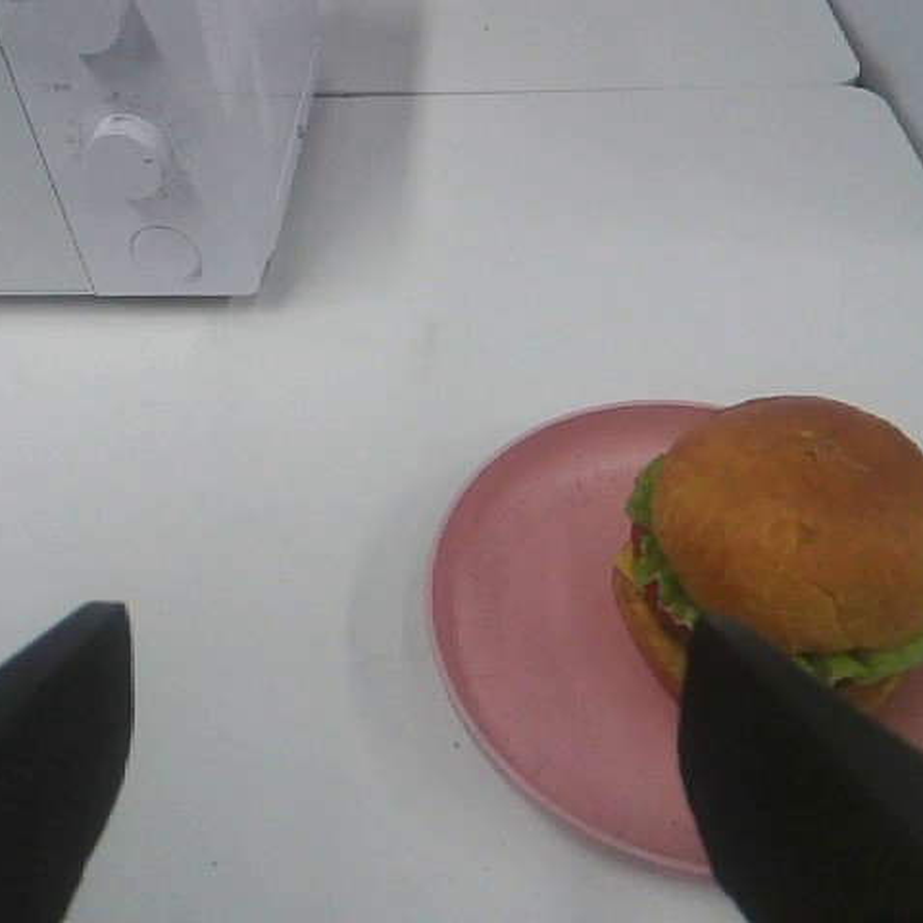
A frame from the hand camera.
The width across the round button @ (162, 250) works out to 3 centimeters.
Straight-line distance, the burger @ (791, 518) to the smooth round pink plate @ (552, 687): 11 centimeters.
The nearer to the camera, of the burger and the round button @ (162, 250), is the burger.
